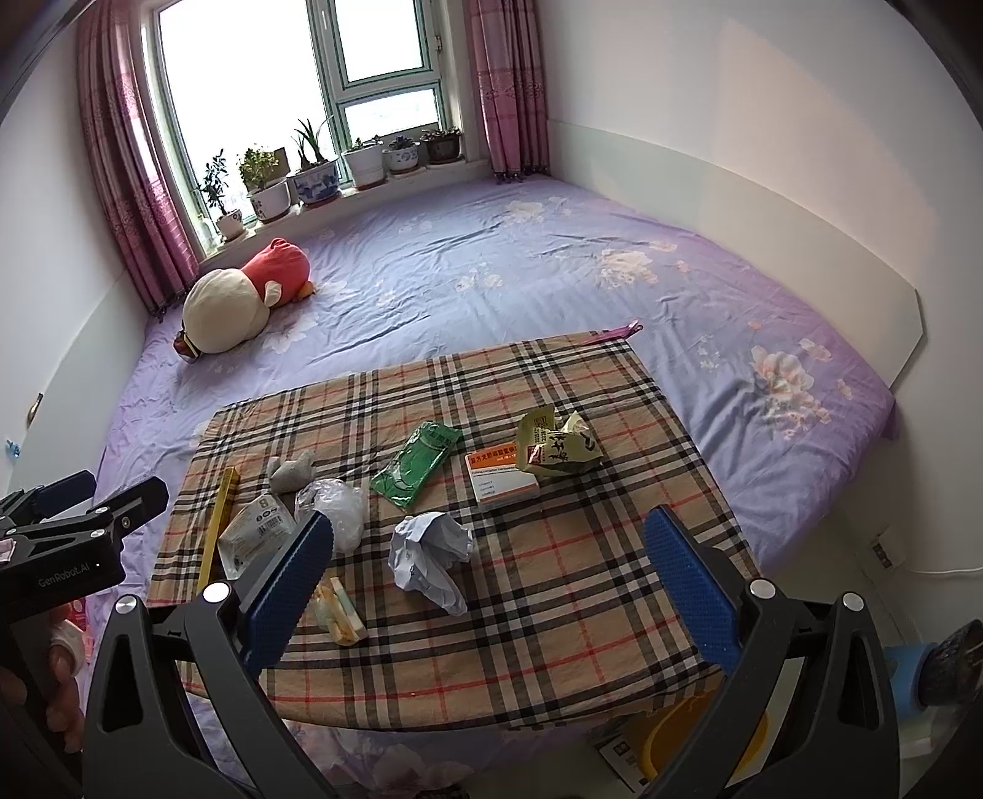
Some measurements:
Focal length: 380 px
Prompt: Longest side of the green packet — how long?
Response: 3.5 in

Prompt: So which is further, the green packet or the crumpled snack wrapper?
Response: the green packet

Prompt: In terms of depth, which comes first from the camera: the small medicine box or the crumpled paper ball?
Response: the crumpled paper ball

